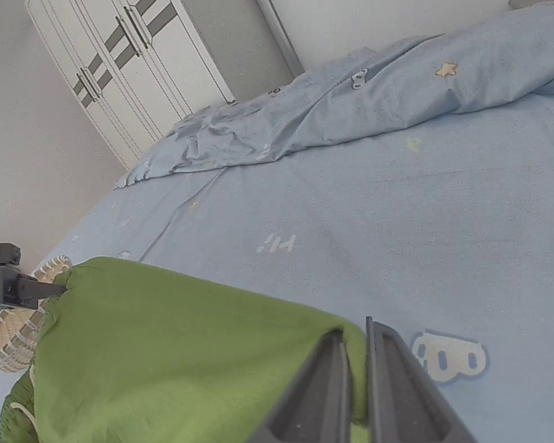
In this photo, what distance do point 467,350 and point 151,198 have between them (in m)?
0.806

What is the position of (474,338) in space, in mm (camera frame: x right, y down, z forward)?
(125, 83, 159)

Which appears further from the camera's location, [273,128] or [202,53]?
[202,53]

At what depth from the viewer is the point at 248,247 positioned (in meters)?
0.384

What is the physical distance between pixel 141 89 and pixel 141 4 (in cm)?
50.0

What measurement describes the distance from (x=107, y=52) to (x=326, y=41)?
1273mm

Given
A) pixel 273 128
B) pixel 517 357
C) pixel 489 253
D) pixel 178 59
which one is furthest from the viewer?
pixel 178 59

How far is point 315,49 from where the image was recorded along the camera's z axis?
4.619 ft

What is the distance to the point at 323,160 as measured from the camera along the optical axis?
454mm

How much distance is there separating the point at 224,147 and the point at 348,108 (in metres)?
0.338

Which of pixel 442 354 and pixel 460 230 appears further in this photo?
pixel 460 230

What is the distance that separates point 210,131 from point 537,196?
75.0 cm

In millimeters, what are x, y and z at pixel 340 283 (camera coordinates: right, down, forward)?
(56, 58, 261)

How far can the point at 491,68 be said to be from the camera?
302mm

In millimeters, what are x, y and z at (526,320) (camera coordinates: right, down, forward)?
(157, 72, 143)

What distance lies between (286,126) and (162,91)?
1.234 metres

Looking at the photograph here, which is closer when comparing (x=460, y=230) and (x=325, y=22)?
(x=460, y=230)

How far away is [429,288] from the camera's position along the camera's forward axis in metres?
0.205

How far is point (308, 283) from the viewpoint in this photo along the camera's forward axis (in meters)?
0.282

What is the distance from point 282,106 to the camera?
0.618 m

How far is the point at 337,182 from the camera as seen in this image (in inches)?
15.24

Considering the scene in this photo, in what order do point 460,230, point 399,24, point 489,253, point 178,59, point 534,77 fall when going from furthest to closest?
point 178,59 > point 399,24 > point 534,77 > point 460,230 > point 489,253

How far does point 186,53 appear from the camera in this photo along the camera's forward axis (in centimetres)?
120.6
